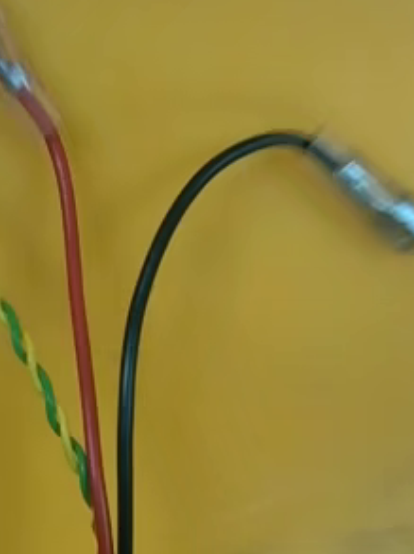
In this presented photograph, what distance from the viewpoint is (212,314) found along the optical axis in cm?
11.1

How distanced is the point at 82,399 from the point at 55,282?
18 mm

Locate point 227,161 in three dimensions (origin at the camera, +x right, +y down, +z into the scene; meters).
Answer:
(0.003, -0.015, 0.107)

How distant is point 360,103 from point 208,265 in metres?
0.03

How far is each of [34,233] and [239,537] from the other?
5.8cm

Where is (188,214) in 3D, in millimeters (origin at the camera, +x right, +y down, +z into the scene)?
(-3, -8, 108)

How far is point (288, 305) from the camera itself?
0.11m

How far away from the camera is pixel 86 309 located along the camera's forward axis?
0.355 feet

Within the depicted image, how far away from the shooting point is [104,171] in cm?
10.6

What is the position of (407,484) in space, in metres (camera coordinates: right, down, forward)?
(0.032, 0.033, 0.119)

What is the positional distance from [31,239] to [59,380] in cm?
2.1

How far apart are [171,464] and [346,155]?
5.1 centimetres

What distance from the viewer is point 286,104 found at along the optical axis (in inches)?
4.23

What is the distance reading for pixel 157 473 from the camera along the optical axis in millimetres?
114

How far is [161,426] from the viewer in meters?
0.11

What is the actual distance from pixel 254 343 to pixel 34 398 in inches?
1.33

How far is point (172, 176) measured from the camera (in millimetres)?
107

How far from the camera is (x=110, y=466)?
0.371 feet
